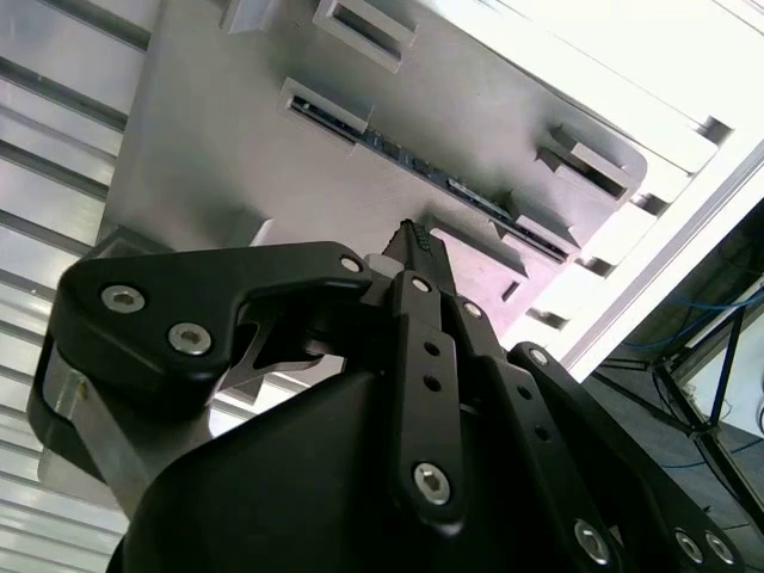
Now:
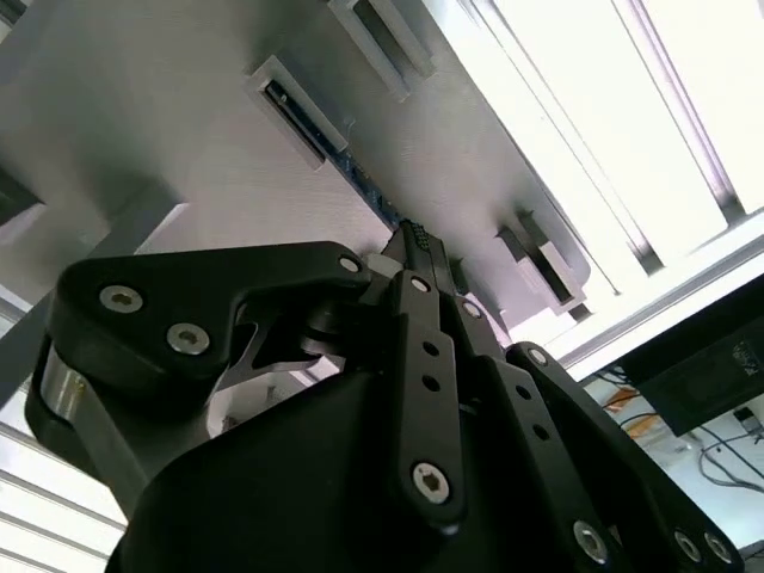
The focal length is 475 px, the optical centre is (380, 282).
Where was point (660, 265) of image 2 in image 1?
[728, 130]
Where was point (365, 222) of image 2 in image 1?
[415, 186]
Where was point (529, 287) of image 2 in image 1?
[586, 197]
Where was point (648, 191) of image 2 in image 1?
[681, 61]
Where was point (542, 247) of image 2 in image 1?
[574, 152]
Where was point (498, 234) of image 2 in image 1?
[537, 156]
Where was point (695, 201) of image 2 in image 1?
[742, 50]
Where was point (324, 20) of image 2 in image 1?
[322, 34]
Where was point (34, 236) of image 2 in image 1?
hidden
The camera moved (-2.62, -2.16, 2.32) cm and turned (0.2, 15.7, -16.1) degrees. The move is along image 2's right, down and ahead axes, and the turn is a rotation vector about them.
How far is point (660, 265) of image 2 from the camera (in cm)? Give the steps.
In image 1: (728, 130)
Lens distortion: small
Corrected for the turn = (728, 130) rotated by (-0.2, -15.7, 16.1) degrees = (581, 225)
Parallax in x = 581 - 660 = -79 px
Pixels from centre = 581 - 380 = 201 px
Depth = (focal length * move right - pixels from centre * move ahead) / parallax = (475 * (-2.62) - 201 * 2.32) / (-79) = (-1244.5 - 466.32) / (-79) = -1710.82 / (-79) = 21.7 cm
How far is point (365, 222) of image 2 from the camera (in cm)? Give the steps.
In image 1: (415, 186)
Lens distortion: small
Corrected for the turn = (415, 186) rotated by (-0.2, -15.7, 16.1) degrees = (311, 182)
Parallax in x = 311 - 365 = -54 px
Pixels from centre = 311 - 380 = -69 px
Depth = (focal length * move right - pixels from centre * move ahead) / parallax = (475 * (-2.62) - (-69) * 2.32) / (-54) = (-1244.5 - (-160.08)) / (-54) = -1084.42 / (-54) = 20.1 cm
